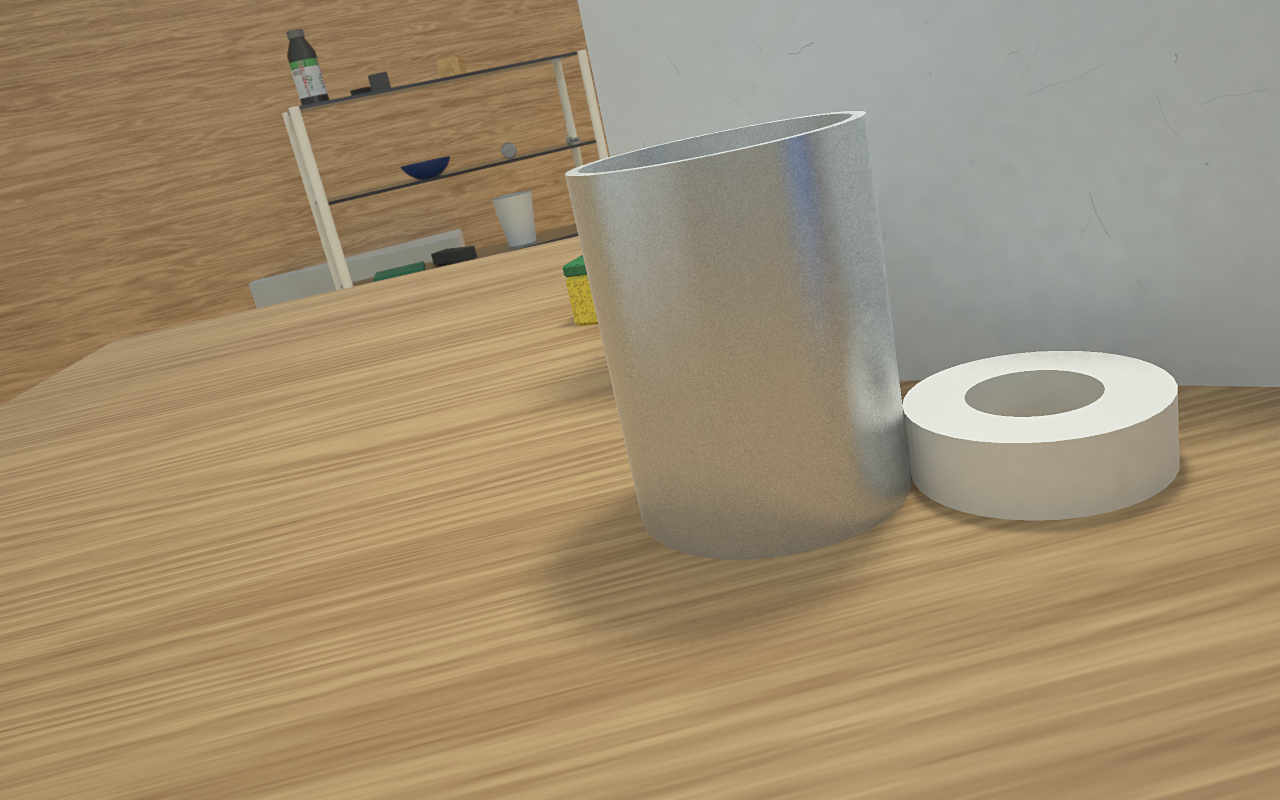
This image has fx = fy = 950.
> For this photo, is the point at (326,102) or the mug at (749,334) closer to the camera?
The mug at (749,334)
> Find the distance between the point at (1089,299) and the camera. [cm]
About 27.3 centimetres
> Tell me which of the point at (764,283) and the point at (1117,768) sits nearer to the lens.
The point at (1117,768)
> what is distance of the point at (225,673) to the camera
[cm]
About 22.3 centimetres
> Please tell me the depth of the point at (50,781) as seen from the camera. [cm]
About 19.6 centimetres
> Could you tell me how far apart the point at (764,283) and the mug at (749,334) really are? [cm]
About 1.1 centimetres
